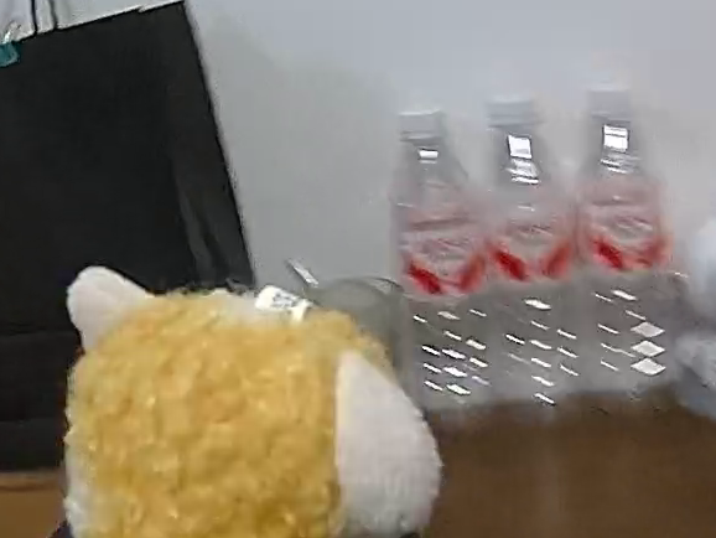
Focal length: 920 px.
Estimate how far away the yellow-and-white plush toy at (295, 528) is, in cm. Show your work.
Actual span ≈ 4.3 cm
Opposite edges: (71, 528), (423, 528)
Span in the image = 423 - 71 = 352 px
Distance from the camera = focal length × actual span / span in the image = 920 × 4.3 / 352 = 11.2 cm
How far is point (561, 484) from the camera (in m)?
0.539
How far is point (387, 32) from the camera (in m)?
0.597
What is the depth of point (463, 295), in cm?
59.8
